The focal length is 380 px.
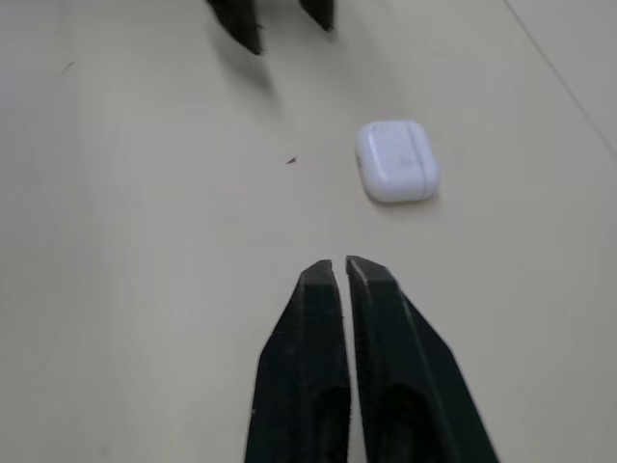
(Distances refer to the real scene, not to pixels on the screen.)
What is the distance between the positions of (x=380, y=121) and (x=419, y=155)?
3.1 centimetres

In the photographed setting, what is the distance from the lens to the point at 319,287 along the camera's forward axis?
78mm

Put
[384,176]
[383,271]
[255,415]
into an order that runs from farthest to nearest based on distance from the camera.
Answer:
[384,176]
[383,271]
[255,415]

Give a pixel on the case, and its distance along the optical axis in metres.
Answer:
[395, 160], 0.206 metres

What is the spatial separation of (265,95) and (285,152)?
0.045m

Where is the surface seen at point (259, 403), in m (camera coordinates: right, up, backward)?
(-0.008, -0.028, -0.061)

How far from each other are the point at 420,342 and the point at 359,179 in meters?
0.158

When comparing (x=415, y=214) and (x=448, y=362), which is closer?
(x=448, y=362)

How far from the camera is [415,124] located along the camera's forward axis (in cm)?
21.9

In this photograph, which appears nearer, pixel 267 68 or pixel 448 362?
pixel 448 362

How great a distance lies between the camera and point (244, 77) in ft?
0.783

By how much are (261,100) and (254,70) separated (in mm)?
24

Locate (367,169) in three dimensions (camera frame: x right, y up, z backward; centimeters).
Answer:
(3.2, 3.5, -20.8)

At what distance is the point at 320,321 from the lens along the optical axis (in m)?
0.070

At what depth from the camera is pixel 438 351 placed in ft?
0.220

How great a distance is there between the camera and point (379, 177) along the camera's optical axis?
20.2 cm

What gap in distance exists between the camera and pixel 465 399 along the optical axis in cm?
6.1

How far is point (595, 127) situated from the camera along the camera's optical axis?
27.8 cm
